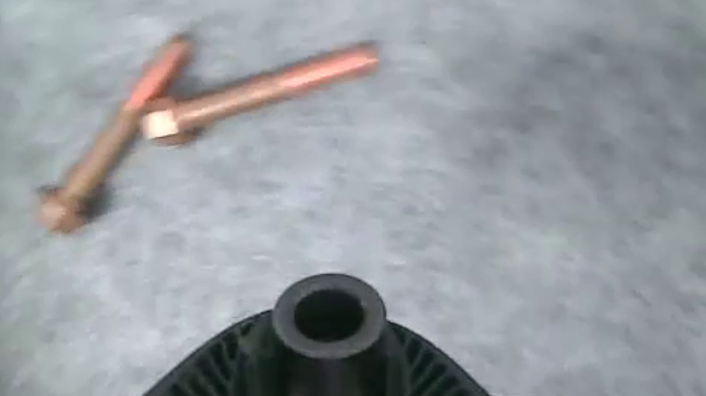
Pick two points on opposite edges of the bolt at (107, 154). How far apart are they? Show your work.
True size: about 7.3 cm
Opposite edges: (46, 226), (189, 58)
Size in the image = sqrt((189 - 46)^2 + (226 - 58)^2) = 221 px
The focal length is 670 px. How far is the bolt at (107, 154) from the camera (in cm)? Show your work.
Distance from the camera = focal length * true size / size in the image = 670 * 7.3 / 221 = 22.1 cm
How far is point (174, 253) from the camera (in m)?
0.234
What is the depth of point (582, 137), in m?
0.215
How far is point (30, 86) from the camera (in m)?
0.233
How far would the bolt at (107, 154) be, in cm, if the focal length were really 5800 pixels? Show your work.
Distance from the camera = focal length * true size / size in the image = 5800 * 7.3 / 221 = 191.6 cm
